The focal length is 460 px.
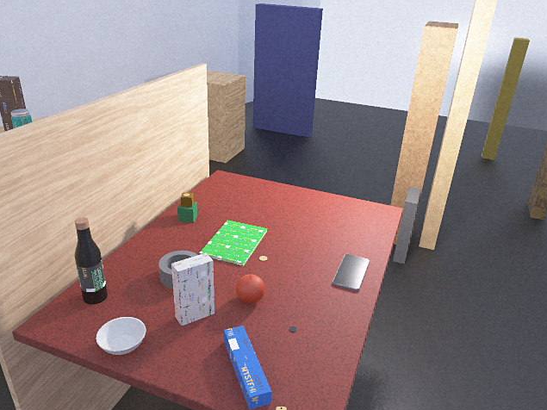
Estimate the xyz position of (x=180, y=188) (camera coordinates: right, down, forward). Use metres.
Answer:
(-0.359, -0.065, 1.757)

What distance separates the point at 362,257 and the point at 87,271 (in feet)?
2.534

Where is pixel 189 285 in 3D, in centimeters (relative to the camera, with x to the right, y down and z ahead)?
(-19.6, 18.9, 106.5)

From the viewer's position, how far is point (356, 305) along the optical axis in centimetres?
120.1

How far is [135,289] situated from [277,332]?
405mm

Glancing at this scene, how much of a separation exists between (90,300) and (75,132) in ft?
1.427

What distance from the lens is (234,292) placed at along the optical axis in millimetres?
1227

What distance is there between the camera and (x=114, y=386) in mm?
1610

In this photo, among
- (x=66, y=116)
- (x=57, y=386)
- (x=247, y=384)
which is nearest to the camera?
(x=247, y=384)

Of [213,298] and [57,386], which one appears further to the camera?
[57,386]

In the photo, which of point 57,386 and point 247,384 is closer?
point 247,384

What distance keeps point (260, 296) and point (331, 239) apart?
0.401 m

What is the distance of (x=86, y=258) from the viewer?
3.595 feet

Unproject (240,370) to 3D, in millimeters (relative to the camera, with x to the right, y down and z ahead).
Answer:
(-68, 346, 948)

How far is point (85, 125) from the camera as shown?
1.215m

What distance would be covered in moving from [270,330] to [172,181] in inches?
31.29

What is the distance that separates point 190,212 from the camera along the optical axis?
59.68 inches

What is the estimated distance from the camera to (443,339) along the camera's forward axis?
6.567ft

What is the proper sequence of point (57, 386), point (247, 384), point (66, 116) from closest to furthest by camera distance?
point (247, 384)
point (66, 116)
point (57, 386)

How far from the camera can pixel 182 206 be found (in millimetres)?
1519

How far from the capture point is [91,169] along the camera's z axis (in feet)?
4.173

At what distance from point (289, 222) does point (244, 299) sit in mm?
461
